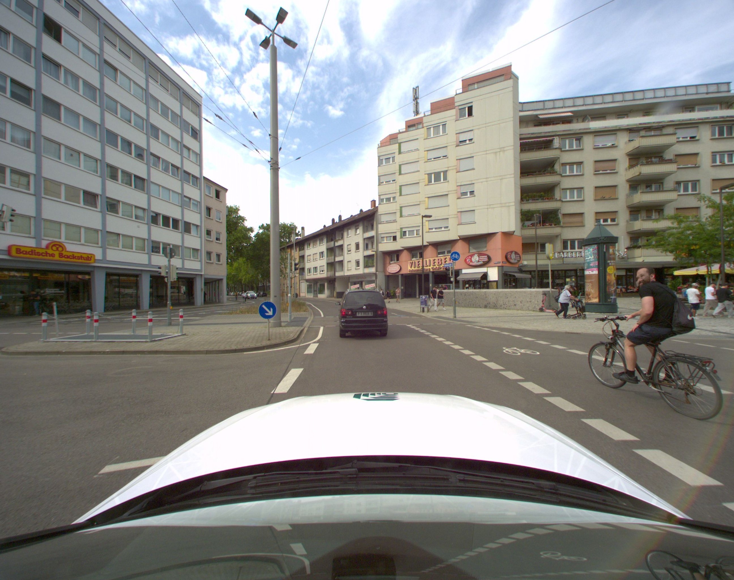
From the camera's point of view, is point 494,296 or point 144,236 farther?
point 144,236

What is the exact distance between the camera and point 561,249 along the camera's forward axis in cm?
2986

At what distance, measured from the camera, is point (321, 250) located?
55.2m

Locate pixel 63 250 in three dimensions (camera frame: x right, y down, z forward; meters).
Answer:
(-21.89, -2.66, 19.50)

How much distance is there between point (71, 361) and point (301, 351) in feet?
19.7

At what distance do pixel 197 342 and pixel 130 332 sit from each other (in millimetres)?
6570

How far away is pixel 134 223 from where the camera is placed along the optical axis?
2494 centimetres

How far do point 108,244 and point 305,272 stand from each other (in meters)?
39.3

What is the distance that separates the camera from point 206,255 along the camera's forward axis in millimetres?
34777

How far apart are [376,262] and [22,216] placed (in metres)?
32.8

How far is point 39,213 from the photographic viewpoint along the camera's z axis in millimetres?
18423

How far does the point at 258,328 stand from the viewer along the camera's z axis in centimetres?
1275

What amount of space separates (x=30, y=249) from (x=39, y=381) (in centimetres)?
2032

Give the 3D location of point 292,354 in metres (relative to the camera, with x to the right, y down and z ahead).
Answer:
(-2.15, 1.77, 7.47)

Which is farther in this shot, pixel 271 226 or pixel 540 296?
pixel 540 296

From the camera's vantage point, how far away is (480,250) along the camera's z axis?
94.6 ft

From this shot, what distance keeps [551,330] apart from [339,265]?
42817 mm

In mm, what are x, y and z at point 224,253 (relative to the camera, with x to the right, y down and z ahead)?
(-20178, -4783, 37592)

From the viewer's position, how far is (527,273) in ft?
109

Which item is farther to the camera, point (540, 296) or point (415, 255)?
point (415, 255)

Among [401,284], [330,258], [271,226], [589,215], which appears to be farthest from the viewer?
[330,258]

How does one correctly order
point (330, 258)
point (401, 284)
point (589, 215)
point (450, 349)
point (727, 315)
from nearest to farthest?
point (450, 349), point (727, 315), point (589, 215), point (401, 284), point (330, 258)

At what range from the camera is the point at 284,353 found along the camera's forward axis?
7476 millimetres
